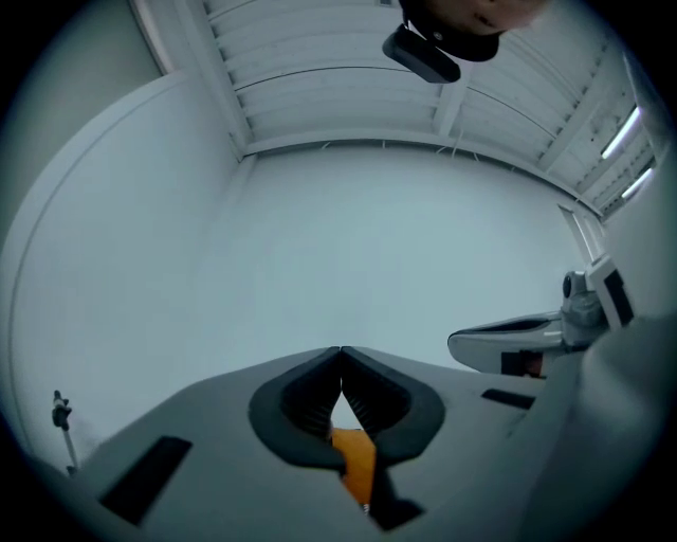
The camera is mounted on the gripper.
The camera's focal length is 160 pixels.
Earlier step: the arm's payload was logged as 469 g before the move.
What depth would a depth sensor at the camera report for the spot at pixel <344, 271>? Use inches. Use a full sentence.
From the viewpoint of this photo, the spot at pixel <344, 271> is 29.1 in away.

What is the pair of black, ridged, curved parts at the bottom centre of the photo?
Gripper fingers

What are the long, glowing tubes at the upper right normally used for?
Lighting the room

What distance separates the spot at pixel <381, 292> from the white wall located at <349, 233>? Use inches. Use a full sentence.
The distance from the spot at pixel <381, 292> to the white wall located at <349, 233> is 13.4 in.

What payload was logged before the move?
The logged payload was 469 g.

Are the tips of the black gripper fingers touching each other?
Yes, the tips of the black fingers meet.

What's the camera depth reading for the spot at pixel <405, 203>? Use inches. Use a full sentence.
The depth at the spot at pixel <405, 203> is 34.3 in.

Tell me if the white wall located at <349, 233> is nearer to the camera than 50 in. Reply YES or NO.
YES

